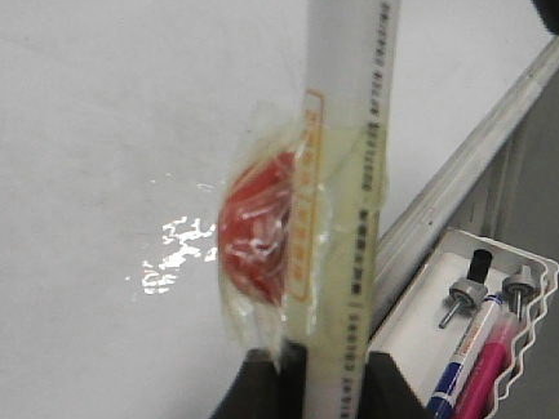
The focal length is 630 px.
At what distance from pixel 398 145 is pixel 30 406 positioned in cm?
20.3

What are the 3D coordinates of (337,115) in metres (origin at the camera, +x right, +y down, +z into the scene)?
(0.009, -0.015, 0.102)

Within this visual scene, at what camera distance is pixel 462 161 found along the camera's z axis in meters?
0.34

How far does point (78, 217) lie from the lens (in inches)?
7.49

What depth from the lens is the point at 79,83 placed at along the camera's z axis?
206 millimetres

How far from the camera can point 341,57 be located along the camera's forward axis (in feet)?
0.33

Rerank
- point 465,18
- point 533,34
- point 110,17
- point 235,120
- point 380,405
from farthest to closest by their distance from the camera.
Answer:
point 533,34 → point 465,18 → point 235,120 → point 110,17 → point 380,405

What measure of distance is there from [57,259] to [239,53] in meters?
0.12

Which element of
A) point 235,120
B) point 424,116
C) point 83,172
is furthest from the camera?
point 424,116

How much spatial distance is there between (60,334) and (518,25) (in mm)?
404

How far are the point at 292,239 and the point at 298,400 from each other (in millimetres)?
27

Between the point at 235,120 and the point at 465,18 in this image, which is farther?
the point at 465,18

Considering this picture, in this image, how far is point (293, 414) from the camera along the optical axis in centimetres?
10.7

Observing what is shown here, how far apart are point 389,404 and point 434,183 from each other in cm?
23.5

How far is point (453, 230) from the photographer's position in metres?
0.54

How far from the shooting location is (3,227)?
17.6 centimetres

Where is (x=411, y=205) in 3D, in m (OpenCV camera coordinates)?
(0.062, -0.002, 0.296)

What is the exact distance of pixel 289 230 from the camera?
4.36 inches

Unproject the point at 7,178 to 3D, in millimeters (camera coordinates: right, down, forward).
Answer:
(-74, -8, 181)

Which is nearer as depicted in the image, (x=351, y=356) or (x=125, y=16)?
(x=351, y=356)

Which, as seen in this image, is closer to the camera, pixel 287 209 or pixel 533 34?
pixel 287 209

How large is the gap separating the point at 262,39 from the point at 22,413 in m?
0.17

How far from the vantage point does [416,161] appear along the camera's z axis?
313 millimetres
